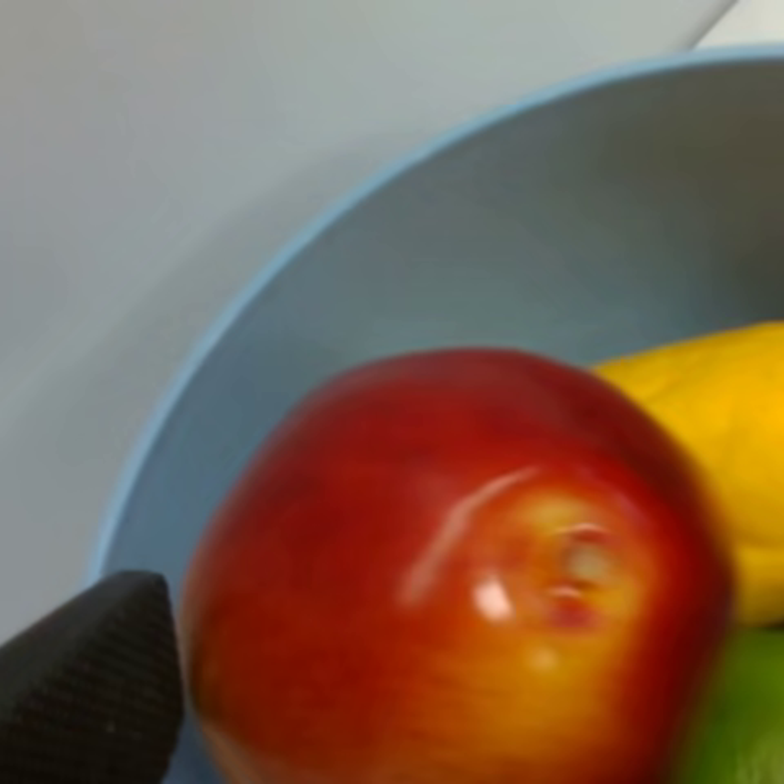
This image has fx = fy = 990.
(1) What side-to-side motion aligns the claw with the bowl seen at column 644, row 204?
(A) right by 1 inch
(B) left by 1 inch
Solution: (A)
(2) After a 3 inches push forward along its pointing axis, is the end effector still shy of the bowl seen at column 644, row 204?
(A) Yes
(B) No
Solution: (A)
(3) Please tell me if, in the camera image, the end effector must shift up or down to be aimed at the red fruit seen at column 459, row 580.
(A) up
(B) down
Solution: (A)
(4) left or right of the jaws: the red fruit seen at column 459, row 580
(A) right
(B) left
Solution: (B)
(5) how far away is the red fruit seen at column 459, row 580 from the camera in this shot
(A) 7 inches
(B) 3 inches
(C) 12 inches
(D) 4 inches
Solution: (D)
